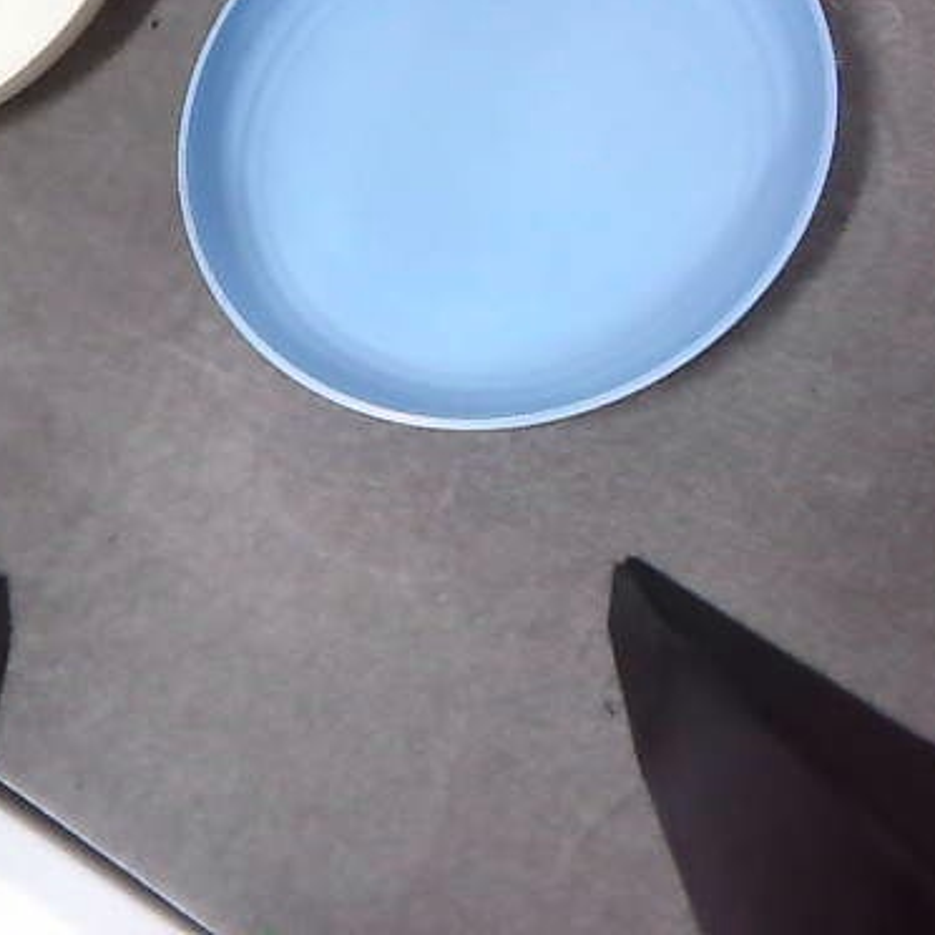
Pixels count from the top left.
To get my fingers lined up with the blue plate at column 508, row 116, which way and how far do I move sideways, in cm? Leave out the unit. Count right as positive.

+6.5

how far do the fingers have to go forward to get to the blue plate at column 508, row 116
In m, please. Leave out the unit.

0.267

